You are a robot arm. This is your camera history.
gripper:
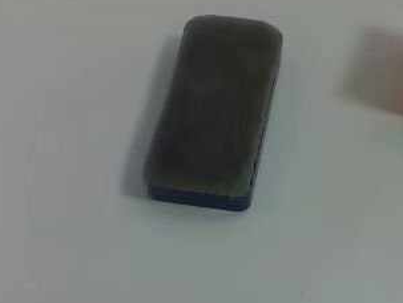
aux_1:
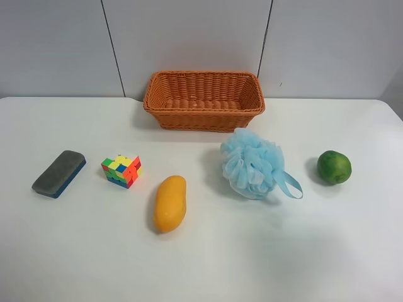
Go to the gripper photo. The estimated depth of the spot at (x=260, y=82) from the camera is 32.3 centimetres.
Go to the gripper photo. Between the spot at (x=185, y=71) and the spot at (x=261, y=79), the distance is 3.1 centimetres.
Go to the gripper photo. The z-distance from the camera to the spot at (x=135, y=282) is 29.1 centimetres.
